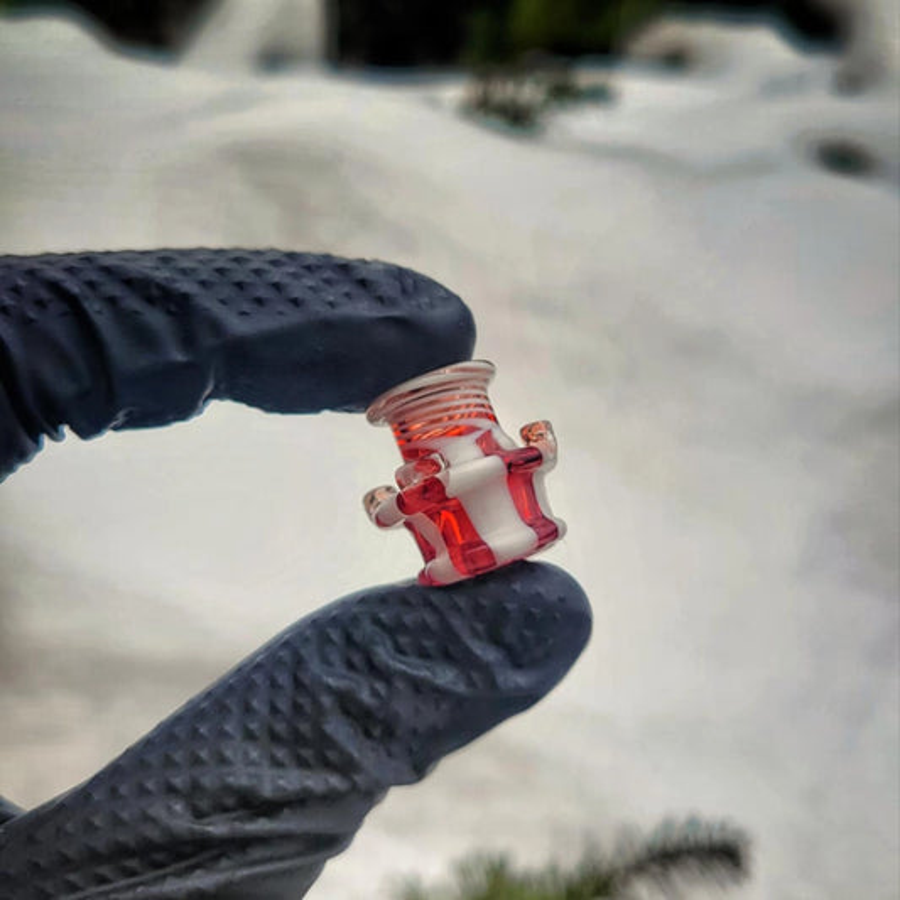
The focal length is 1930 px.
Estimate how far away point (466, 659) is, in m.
0.245
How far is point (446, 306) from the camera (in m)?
0.244
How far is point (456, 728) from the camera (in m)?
0.247
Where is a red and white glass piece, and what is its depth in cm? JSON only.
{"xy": [463, 475], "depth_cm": 24.0}
